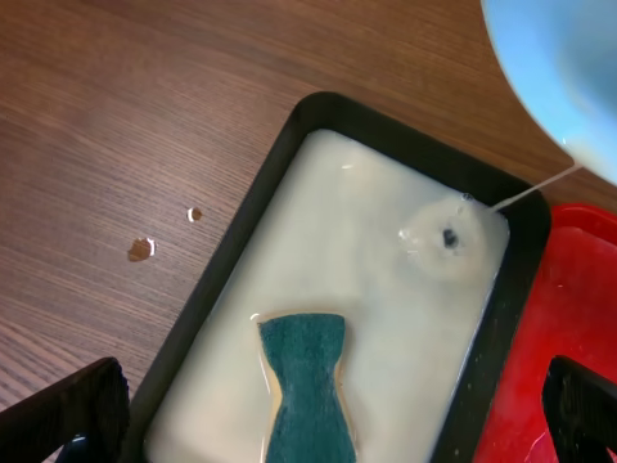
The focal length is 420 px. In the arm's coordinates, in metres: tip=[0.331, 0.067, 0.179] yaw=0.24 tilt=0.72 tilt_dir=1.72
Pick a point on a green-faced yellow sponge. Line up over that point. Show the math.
Green-faced yellow sponge: at (302, 336)
Where the gripper would land: (312, 358)
Gap right in the image ≈ -0.006 m
Gap up in the image ≈ 0.013 m
Image right, in the arm's axes = (cos(yaw), sin(yaw)) = (cos(0.24), sin(0.24)) = (0.971, 0.238)
Image up, in the arm's axes = (-sin(yaw), cos(yaw)) = (-0.238, 0.971)
Move = gap right × image right + gap up × image up = -0.006 × (0.971, 0.238) + 0.013 × (-0.238, 0.971) = (-0.009, 0.011) m
Target = tip + move = (0.331, 0.067) + (-0.009, 0.011) = (0.322, 0.078) m
Length of the move = √((-0.009)² + 0.011²) = 0.014 m
Lined up before the move (within 0.02 m)? 0.014 < 0.02, so yes
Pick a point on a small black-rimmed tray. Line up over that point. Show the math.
Small black-rimmed tray: at (328, 111)
Where the gripper would land: (312, 358)
Gap right in the image ≈ 0.007 m
Gap up in the image ≈ 0.167 m
Image right, in the arm's axes = (cos(yaw), sin(yaw)) = (cos(0.24), sin(0.24)) = (0.971, 0.238)
Image up, in the arm's axes = (-sin(yaw), cos(yaw)) = (-0.238, 0.971)
Move = gap right × image right + gap up × image up = 0.007 × (0.971, 0.238) + 0.167 × (-0.238, 0.971) = (-0.033, 0.164) m
Target = tip + move = (0.331, 0.067) + (-0.033, 0.164) = (0.298, 0.231) m
Length of the move = √((-0.033)² + 0.164²) = 0.167 m
Lined up before the move (within 0.02 m)? 0.167 ≥ 0.02, so no
